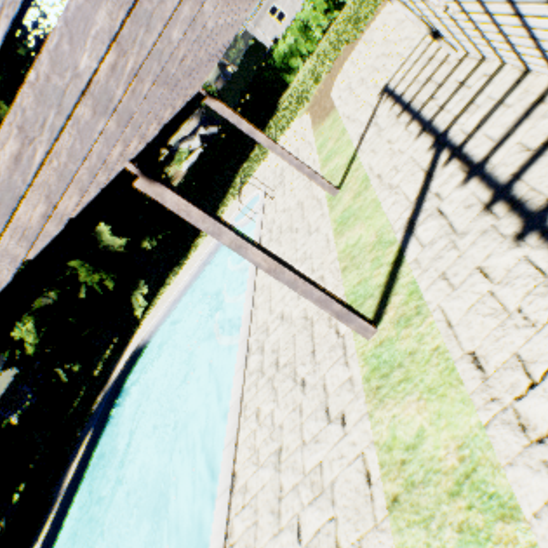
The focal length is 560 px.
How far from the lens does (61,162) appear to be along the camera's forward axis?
276 centimetres

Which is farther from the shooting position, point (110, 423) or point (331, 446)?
point (110, 423)

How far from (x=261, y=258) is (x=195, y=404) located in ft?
46.2

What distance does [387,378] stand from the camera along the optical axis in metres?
5.21

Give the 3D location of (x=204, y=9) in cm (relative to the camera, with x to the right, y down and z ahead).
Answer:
(-48, -186, 388)

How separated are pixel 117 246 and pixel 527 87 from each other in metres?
20.8

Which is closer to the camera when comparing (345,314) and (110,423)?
(345,314)

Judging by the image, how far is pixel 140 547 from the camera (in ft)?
52.7

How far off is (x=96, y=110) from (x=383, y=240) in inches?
198

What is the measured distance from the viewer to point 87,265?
24102 mm

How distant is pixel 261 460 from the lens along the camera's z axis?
6.54m

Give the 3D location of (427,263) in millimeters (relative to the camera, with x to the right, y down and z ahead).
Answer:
(1612, -113, 5779)

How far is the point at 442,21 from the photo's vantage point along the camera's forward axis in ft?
24.9

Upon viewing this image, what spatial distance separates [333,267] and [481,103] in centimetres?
297

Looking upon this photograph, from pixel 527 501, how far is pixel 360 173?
23.6 feet

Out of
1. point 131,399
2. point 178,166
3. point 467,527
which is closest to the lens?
point 467,527

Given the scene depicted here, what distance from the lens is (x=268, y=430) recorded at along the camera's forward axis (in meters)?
6.85

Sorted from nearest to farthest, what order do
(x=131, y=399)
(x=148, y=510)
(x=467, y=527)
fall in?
(x=467, y=527)
(x=148, y=510)
(x=131, y=399)

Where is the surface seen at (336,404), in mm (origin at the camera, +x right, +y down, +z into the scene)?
(655, 1339, 5751)

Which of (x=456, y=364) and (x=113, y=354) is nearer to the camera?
(x=456, y=364)

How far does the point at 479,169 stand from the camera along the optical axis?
19.5 feet

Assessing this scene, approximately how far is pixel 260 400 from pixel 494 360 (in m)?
4.16

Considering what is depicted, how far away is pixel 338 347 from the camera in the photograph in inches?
255
